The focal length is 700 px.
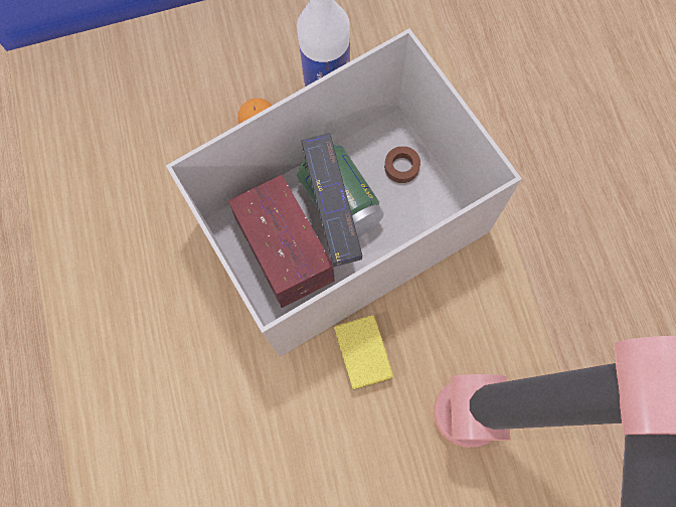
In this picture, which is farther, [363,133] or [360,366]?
[363,133]

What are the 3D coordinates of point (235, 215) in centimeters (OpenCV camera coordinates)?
(-15.3, -5.7, 105.1)

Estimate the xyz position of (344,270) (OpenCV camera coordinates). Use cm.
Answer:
(1.0, 2.6, 109.9)

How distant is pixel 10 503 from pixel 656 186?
6.621 feet

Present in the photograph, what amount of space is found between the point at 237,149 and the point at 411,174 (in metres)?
0.293

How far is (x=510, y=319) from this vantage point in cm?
107.5

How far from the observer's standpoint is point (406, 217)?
1120 millimetres

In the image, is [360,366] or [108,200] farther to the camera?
[108,200]

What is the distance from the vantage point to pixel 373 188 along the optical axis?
3.724 feet

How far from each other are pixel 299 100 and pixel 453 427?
47.9 cm

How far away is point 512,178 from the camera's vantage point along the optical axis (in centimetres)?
91.5

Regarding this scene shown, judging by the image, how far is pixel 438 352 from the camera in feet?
3.490

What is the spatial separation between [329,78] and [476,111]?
4.252 feet

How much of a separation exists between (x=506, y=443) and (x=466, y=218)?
0.341 metres

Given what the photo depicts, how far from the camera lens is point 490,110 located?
7.083 feet

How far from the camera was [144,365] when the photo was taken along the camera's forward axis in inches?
42.02

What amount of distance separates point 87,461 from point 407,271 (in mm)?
553

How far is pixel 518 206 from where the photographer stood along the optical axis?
2.072 metres

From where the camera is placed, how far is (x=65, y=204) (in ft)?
3.750

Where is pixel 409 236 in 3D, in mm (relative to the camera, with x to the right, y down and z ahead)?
(113, -26, 1112)
